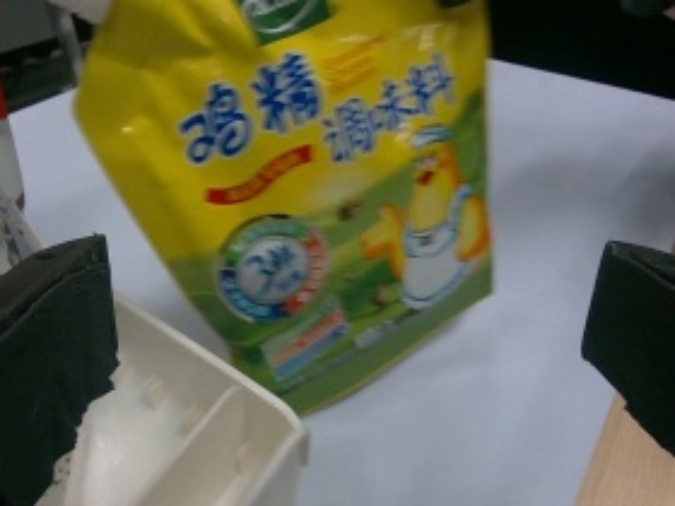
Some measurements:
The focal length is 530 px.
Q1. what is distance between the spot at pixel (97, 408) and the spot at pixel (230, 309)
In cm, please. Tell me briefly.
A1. approx 8.8 centimeters

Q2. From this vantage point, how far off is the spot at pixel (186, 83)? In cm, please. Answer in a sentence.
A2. That's 15.7 centimeters.

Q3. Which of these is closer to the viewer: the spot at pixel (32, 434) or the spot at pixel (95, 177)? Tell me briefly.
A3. the spot at pixel (32, 434)

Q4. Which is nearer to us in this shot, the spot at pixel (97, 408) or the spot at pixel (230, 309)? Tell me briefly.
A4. the spot at pixel (230, 309)

